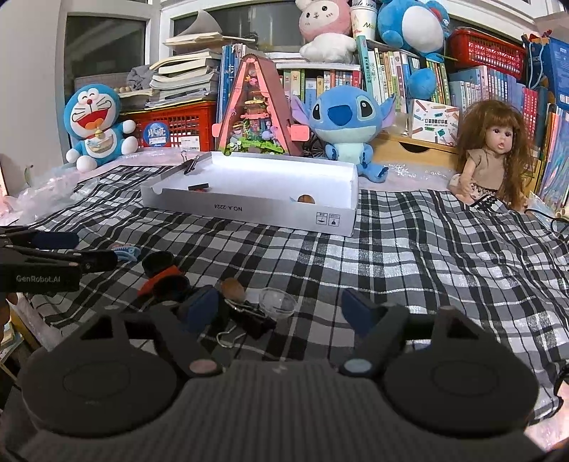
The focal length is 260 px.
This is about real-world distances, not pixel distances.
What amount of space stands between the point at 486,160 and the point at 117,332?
23.80 inches

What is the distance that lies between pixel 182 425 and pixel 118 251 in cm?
25.6

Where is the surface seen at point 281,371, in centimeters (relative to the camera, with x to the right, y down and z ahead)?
(0.0, 3.3, 5.5)

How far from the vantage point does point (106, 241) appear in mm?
273

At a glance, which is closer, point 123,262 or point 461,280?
point 461,280

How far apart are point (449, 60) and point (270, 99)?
518mm

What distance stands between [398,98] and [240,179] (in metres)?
0.437

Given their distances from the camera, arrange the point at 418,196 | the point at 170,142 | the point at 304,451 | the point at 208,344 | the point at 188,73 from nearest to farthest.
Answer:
the point at 304,451, the point at 208,344, the point at 418,196, the point at 188,73, the point at 170,142

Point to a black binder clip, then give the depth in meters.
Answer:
[251,320], 0.177 meters

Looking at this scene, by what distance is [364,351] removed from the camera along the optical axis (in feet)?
0.204

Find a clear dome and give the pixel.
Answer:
(277, 300)

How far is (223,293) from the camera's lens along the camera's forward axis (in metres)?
0.205

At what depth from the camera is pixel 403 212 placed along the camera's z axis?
0.345 metres

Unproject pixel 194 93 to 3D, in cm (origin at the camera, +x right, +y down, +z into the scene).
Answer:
(-21.6, -33.0, 57.6)

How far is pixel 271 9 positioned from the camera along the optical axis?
0.706 m

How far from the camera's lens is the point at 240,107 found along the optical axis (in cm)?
51.6

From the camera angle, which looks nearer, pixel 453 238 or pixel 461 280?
pixel 461 280

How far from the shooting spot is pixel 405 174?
1.724 feet

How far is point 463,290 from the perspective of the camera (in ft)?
0.685
